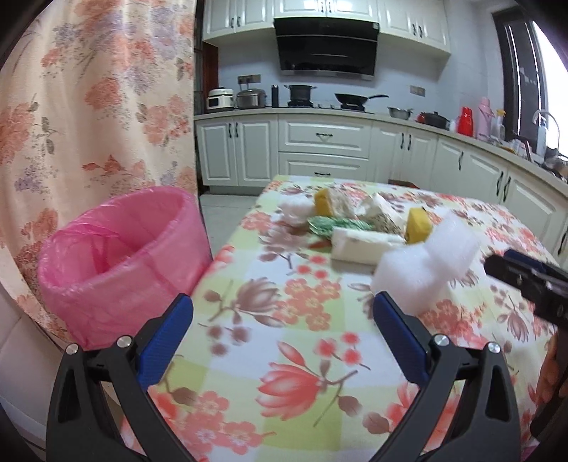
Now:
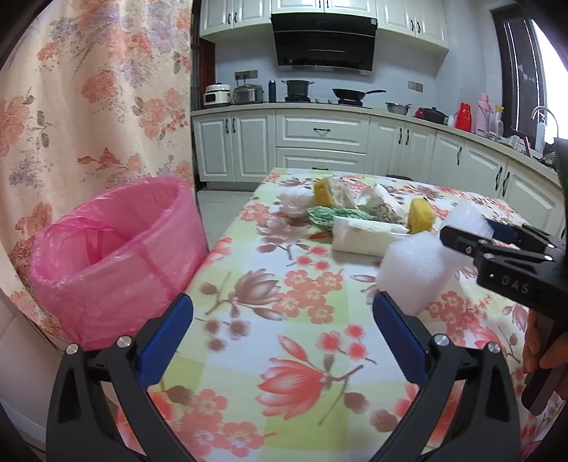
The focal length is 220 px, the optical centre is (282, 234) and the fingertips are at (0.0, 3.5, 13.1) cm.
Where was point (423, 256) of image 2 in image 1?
[416, 266]
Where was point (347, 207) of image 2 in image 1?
[346, 217]
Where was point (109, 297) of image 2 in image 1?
[117, 304]
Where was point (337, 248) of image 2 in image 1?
[336, 257]
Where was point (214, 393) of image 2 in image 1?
[216, 395]
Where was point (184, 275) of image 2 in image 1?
[188, 282]
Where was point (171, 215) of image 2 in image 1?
[176, 227]
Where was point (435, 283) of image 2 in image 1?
[428, 294]
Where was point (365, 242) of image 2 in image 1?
[362, 252]
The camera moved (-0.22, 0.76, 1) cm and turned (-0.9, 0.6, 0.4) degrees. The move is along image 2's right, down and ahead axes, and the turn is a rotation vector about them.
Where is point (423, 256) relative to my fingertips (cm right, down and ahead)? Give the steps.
In image 1: (416, 266)
Lens distortion: too large to triangulate
Estimated depth ≈ 15.7 cm
Right of the camera ≈ 11.8 cm
Down from the camera ≈ 1.9 cm
Offset = (right, down, depth) - fingertips = (11.8, 1.9, 15.7) - (0.0, 3.5, 13.1) = (11.8, -1.6, 2.6) cm
Is that point where the fingertips would close? no
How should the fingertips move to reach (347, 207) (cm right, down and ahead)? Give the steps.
In image 1: (346, 217)
Lens distortion: small
With the camera's turn undone = (346, 217) rotated by (0.9, -0.6, -0.4) degrees = (343, 213)
Parallax in y = 213 - 207 = 6 px, too small to triangulate
Estimated depth ≈ 30.8 cm
Right of the camera ≈ 9.3 cm
Down from the camera ≈ -3.8 cm
Offset = (right, down, depth) - fingertips = (9.3, -3.8, 30.8) - (0.0, 3.5, 13.1) = (9.3, -7.3, 17.7) cm
Is that point where the fingertips would close? no
